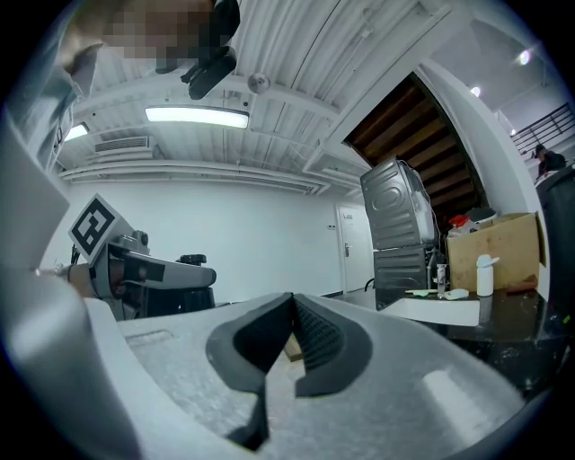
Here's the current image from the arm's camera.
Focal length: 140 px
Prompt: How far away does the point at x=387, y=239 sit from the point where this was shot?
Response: Approximately 110 cm.

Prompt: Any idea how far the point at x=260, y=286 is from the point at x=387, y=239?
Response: Around 194 cm.

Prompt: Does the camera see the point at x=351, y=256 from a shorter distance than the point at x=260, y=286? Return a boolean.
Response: false

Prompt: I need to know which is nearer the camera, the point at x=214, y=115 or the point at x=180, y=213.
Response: The point at x=214, y=115, it seems.

